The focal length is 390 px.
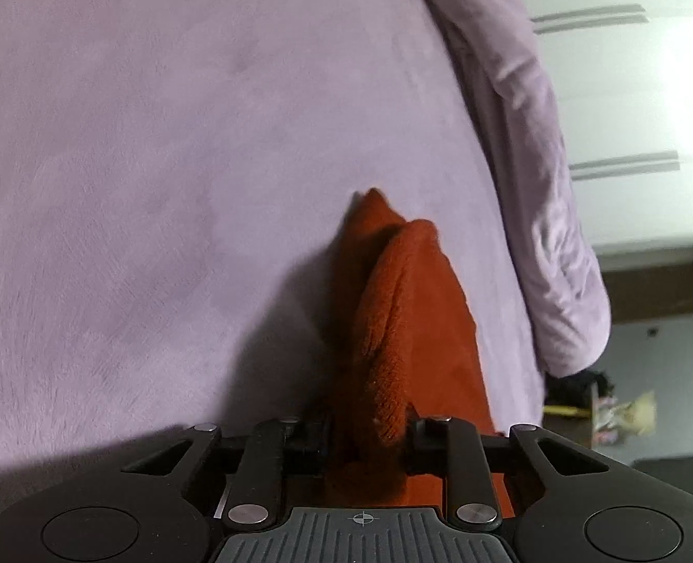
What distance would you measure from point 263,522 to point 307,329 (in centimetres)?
11.5

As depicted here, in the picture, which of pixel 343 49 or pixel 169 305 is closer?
pixel 169 305

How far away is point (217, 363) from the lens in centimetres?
12.6

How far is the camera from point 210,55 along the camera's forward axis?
0.138m

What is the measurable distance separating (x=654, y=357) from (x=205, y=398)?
3079 mm

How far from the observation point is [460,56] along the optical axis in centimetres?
58.3

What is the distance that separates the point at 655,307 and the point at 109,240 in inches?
142.80

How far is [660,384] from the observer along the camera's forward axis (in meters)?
1.903

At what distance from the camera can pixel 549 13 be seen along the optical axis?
1342mm

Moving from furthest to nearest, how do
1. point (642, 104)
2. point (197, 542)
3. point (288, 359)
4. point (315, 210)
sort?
point (642, 104) > point (315, 210) > point (288, 359) > point (197, 542)

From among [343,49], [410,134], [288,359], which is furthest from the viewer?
[410,134]

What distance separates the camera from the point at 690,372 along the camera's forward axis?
181.8cm

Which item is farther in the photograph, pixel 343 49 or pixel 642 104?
pixel 642 104

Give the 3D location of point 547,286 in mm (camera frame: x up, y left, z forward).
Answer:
(-5, -419, 733)

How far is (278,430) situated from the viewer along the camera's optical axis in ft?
0.313

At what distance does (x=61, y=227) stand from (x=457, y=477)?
0.117 meters

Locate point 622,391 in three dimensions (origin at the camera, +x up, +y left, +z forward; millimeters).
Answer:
(-711, -1857, 2037)

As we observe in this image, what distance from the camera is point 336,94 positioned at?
224mm

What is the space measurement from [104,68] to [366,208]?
0.488 feet

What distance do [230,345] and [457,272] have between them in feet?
0.926

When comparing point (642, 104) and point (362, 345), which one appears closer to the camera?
point (362, 345)

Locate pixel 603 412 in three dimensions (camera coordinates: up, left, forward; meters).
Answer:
(-0.700, -1.412, 1.686)

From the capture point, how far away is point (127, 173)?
4.12 inches
